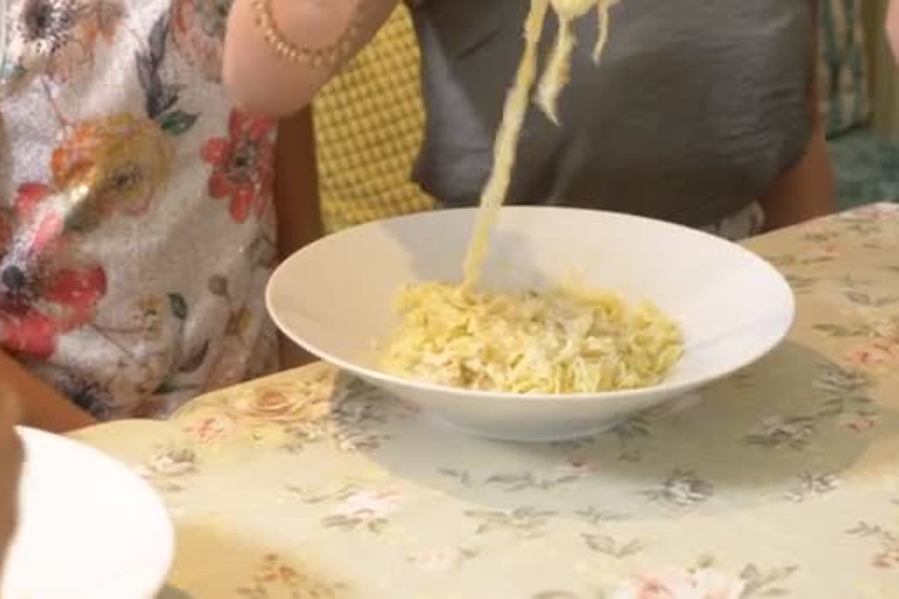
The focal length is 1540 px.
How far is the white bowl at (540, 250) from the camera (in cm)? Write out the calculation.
Edge pixels: (268, 313), (796, 313)
Real span ≈ 35.5 cm
Span in pixels = 796 - 268 = 528 px
Distance from the camera = focal length × real span / span in pixels = 1540 × 35.5 / 528 = 103.5 cm
